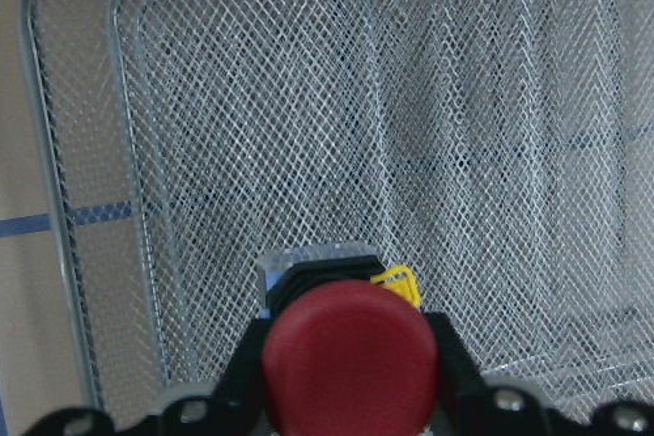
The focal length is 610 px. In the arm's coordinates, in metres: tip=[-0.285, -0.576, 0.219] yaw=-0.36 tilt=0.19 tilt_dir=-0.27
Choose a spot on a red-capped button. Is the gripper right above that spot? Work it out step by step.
Red-capped button: at (349, 359)
Where the gripper would land: (344, 350)
Offset right in the image: about -0.006 m
Offset up in the image: about 0.010 m
Image right, in the arm's axes = (cos(yaw), sin(yaw)) = (cos(-0.36), sin(-0.36)) = (0.936, -0.352)
Image up, in the arm's axes = (-sin(yaw), cos(yaw)) = (0.352, 0.936)
Move = offset right * image right + offset up * image up = -0.006 * (0.936, -0.352) + 0.010 * (0.352, 0.936) = (-0.002, 0.011) m
Target = tip + move = (-0.285, -0.576) + (-0.002, 0.011) = (-0.287, -0.565) m
Distance to move = sqrt((-0.002)^2 + 0.011^2) = 0.011 m
Lined up (within 0.02 m)? 0.011 < 0.02, so yes
